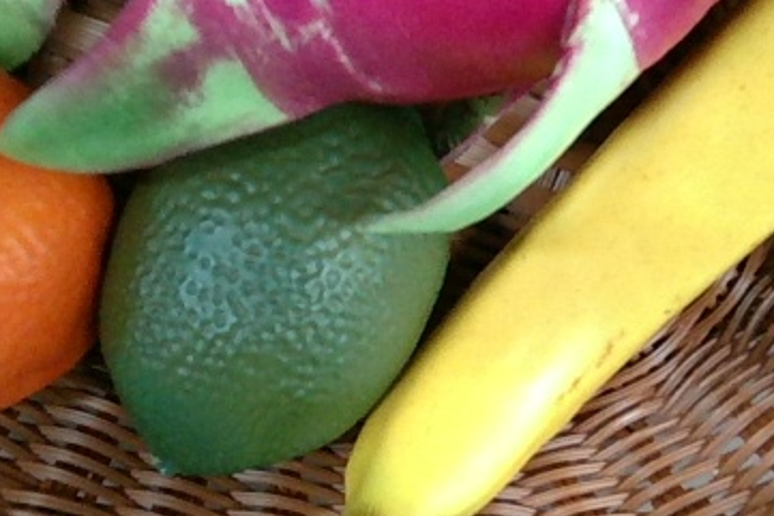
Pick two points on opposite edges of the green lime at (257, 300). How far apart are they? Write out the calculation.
Physical span ≈ 7.1 cm
Edges: (102, 351), (449, 239)
Apparent span = √((449 − 102)² + (351 − 239)²) = 365 px
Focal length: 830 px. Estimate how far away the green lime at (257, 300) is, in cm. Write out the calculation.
Distance = focal length × physical span / apparent span = 830 × 7.1 / 365 = 16.1 cm
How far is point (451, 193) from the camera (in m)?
0.12
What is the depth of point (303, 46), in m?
0.11
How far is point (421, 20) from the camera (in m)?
0.11
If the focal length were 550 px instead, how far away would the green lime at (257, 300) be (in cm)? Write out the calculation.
Distance = focal length × physical span / apparent span = 550 × 7.1 / 365 = 10.7 cm
